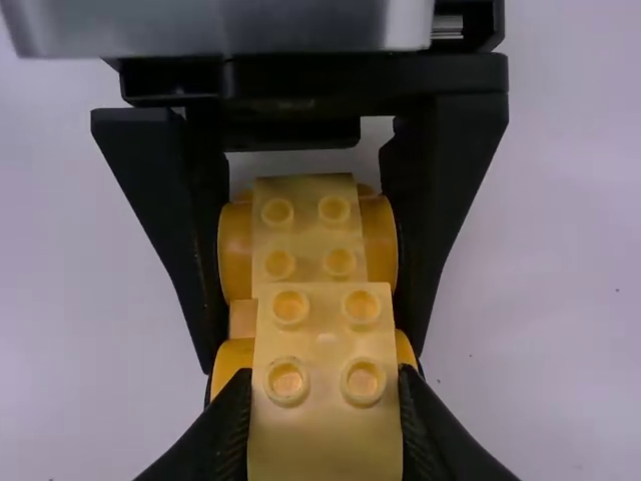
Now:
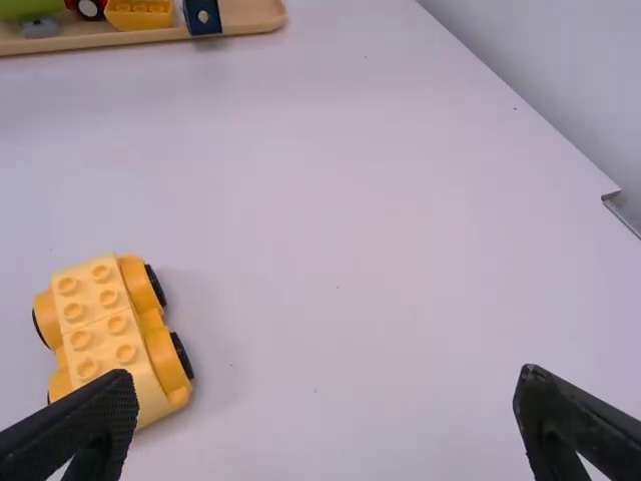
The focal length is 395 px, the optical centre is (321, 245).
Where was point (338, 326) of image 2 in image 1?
[629, 359]
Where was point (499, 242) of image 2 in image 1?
out of view
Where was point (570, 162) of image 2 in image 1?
out of view
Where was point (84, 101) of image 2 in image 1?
out of view
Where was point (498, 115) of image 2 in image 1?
out of view
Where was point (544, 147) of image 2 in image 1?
out of view
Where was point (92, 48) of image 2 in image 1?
out of view
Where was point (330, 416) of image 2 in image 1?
out of view
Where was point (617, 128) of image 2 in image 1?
out of view
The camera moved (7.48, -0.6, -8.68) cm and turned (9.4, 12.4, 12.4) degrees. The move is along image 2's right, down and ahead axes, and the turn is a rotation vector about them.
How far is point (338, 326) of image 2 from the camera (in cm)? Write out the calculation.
Match in image 1: (629, 359)
Lens distortion: small
With the camera's turn undone = (629, 359) rotated by (-9.4, -12.4, -12.4) degrees = (541, 356)
Shift in x = 541 - 338 = 203 px
Pixels from centre = 541 - 321 = 220 px
Depth = (focal length * move right - pixels from centre * move ahead) / shift = (395 * 7.48 - 220 * (-8.68)) / 203 = (2954.6 - (-1909.6)) / 203 = 4864.2 / 203 = 24.0 cm
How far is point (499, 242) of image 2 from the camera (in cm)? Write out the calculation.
Match in image 1: out of view, so can't triangulate
Estimated depth ≈ 28.5 cm
